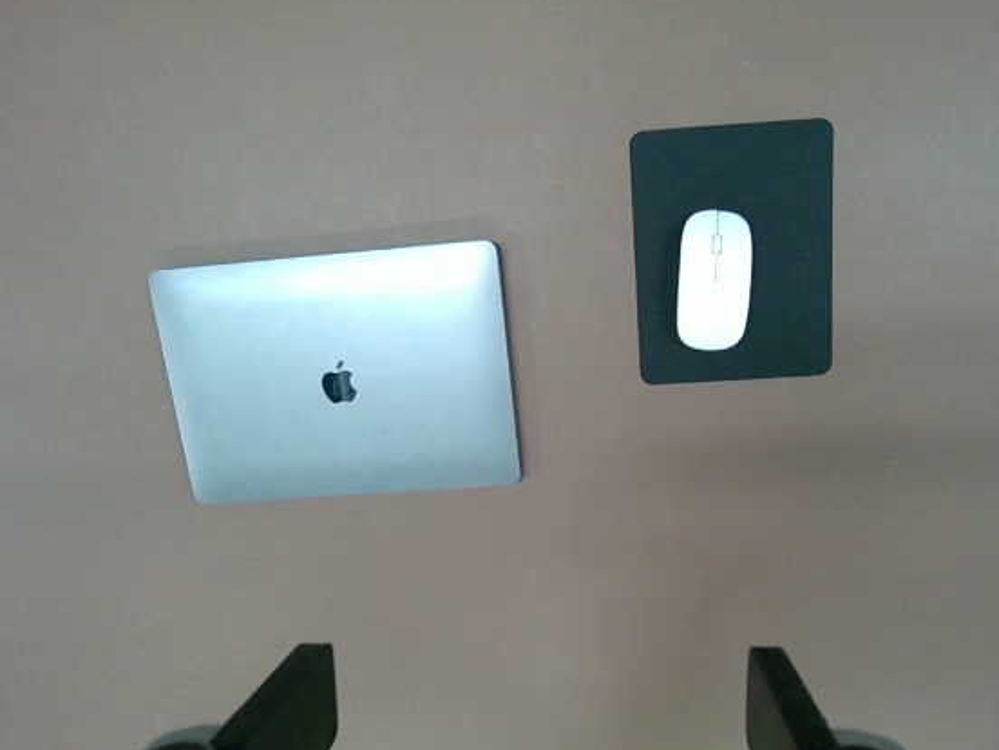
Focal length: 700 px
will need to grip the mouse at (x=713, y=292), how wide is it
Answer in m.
~0.058 m
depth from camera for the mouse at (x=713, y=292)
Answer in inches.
~22.4 in
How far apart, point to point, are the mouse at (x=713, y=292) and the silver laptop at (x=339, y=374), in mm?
~330 mm
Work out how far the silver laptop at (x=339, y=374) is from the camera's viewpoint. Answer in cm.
~61.5 cm
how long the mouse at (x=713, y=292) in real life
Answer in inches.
~4.4 in
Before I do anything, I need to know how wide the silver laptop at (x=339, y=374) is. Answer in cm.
~21.0 cm
